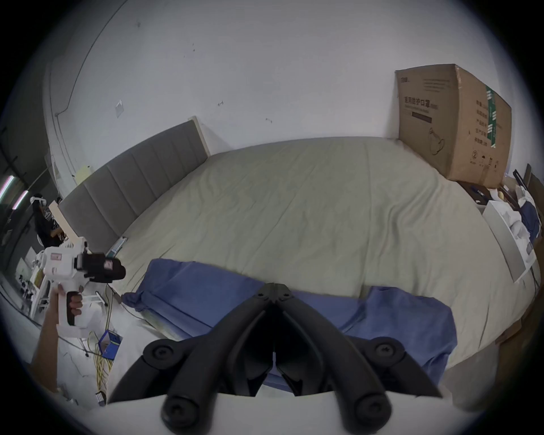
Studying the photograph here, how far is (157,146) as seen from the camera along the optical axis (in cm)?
77.5

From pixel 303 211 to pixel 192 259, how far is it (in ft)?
1.03

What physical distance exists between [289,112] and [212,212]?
0.87 meters

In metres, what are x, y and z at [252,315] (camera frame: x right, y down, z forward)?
(-0.009, 0.046, 0.067)

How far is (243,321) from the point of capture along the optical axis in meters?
0.06

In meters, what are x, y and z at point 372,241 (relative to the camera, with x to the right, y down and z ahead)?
(0.212, 0.049, 0.296)

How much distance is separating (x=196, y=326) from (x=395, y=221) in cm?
47.4

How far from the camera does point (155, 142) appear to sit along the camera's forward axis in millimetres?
752

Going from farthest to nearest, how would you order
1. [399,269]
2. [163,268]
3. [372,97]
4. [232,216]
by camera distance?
[372,97] > [232,216] > [163,268] > [399,269]

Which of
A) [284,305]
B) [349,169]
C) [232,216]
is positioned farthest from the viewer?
[349,169]

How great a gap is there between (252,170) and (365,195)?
1.628ft

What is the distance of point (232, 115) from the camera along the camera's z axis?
3.370ft

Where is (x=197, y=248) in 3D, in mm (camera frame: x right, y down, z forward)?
(-197, 82, 394)

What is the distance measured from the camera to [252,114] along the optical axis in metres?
1.00

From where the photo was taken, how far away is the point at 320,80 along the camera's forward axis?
736mm

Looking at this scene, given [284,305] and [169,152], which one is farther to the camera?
[169,152]

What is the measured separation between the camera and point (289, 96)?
86.0cm

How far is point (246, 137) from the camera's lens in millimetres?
1129

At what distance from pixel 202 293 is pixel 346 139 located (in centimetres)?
105.5

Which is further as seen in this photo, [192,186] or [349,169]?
[192,186]

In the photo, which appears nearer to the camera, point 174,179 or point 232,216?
point 232,216

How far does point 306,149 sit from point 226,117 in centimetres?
70.7

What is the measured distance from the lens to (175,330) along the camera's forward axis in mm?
222
